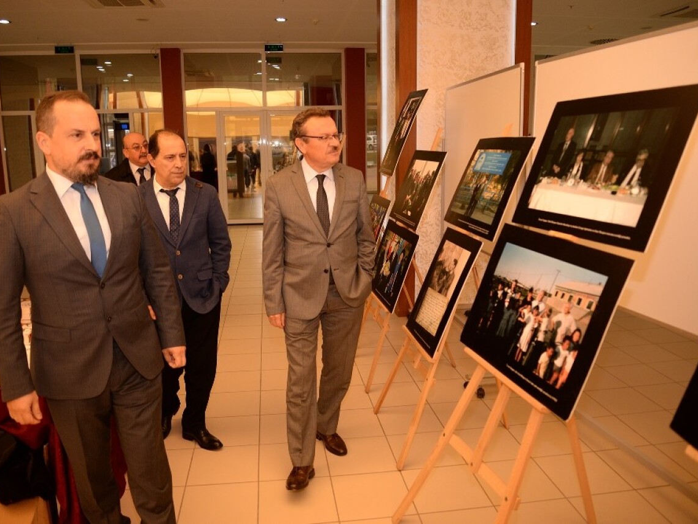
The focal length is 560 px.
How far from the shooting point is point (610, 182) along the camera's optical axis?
197 cm

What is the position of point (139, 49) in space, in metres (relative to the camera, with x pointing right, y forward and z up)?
(-4.49, 12.10, 4.55)

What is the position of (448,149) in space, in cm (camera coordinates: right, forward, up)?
(90, 510, 103)

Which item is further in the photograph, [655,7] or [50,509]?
[655,7]

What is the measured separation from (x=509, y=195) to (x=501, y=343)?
2.92 feet

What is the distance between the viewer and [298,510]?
2.79 meters

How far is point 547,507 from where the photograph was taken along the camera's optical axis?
9.09 ft

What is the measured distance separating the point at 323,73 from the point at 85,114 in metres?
11.6

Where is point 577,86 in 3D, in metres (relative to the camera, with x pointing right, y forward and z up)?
(1.19, 2.89, 0.91)

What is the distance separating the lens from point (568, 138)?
222 centimetres

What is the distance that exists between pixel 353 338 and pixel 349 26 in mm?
8600

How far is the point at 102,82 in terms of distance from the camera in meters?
12.6

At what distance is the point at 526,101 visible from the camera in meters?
3.86

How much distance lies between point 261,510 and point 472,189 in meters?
2.07

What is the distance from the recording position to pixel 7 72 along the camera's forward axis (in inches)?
487

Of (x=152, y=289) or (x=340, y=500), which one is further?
(x=340, y=500)

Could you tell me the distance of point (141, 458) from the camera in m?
2.24

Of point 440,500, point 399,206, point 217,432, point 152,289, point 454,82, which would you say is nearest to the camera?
point 152,289

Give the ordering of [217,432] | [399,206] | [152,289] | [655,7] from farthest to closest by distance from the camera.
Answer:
[655,7]
[399,206]
[217,432]
[152,289]

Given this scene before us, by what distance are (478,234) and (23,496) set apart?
7.82ft

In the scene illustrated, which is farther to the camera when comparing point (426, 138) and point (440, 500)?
point (426, 138)

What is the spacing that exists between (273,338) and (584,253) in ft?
12.6

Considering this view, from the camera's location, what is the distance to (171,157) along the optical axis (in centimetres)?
301
